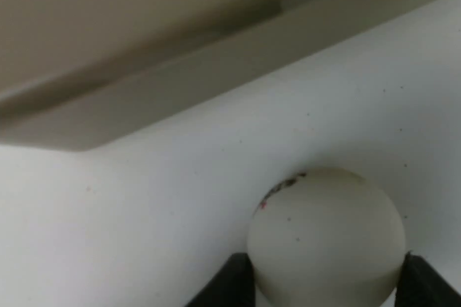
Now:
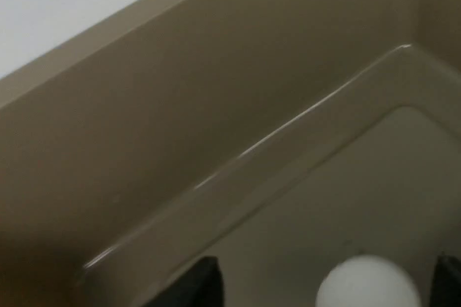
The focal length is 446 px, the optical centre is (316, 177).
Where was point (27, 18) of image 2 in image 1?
out of view
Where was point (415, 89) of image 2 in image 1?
out of view
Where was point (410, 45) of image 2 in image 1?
out of view
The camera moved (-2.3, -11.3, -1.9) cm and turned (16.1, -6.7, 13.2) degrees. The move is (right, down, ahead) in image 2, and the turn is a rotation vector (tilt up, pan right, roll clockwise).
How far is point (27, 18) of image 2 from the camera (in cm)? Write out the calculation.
Same point in image 1: out of view, so can't triangulate
Depth by eye ~ 32.7 cm
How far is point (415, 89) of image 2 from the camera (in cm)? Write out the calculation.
Same point in image 1: out of view, so can't triangulate
Depth by eye ~ 26.6 cm
